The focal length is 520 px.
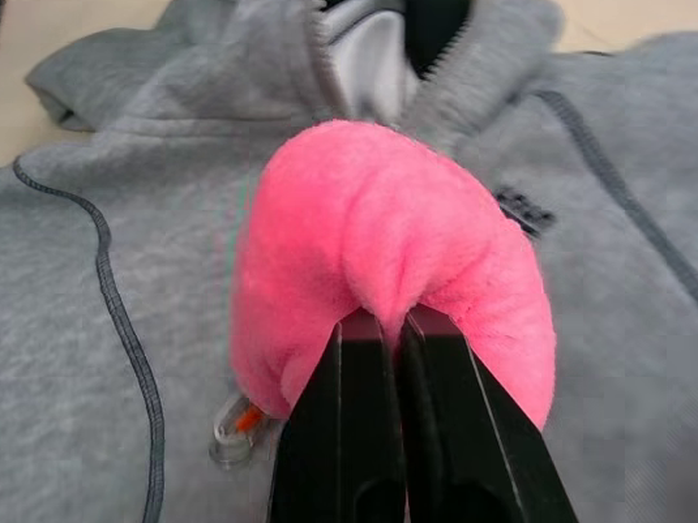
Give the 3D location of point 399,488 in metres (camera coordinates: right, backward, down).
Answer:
(0.006, -0.058, 0.026)

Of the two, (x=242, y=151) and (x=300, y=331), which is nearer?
(x=300, y=331)

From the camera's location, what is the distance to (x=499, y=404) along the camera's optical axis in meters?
0.067

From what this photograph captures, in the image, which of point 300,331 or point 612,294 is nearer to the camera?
point 300,331

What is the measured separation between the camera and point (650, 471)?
12.6cm

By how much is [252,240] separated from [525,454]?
0.217 ft

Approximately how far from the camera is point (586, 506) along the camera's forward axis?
124 millimetres

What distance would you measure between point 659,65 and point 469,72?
67 mm

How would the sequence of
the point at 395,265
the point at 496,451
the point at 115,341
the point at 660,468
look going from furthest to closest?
the point at 115,341 → the point at 660,468 → the point at 395,265 → the point at 496,451

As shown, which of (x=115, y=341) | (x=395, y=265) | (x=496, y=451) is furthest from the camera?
(x=115, y=341)

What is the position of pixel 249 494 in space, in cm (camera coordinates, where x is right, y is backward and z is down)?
(-2.8, -14.3, 6.6)

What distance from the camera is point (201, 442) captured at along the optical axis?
15.5cm

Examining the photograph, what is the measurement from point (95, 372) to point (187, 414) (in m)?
0.038

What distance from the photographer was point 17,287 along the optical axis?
191 mm

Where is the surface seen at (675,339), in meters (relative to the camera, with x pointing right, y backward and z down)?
(0.090, -0.145, 0.022)

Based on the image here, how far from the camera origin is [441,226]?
94mm

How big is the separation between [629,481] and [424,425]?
9.0cm

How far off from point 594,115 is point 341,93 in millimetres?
88

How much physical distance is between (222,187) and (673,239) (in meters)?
0.158

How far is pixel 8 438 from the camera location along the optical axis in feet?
0.534

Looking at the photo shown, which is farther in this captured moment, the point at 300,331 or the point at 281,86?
the point at 281,86

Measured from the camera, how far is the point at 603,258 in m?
0.163

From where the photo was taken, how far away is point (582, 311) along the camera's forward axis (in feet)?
0.511
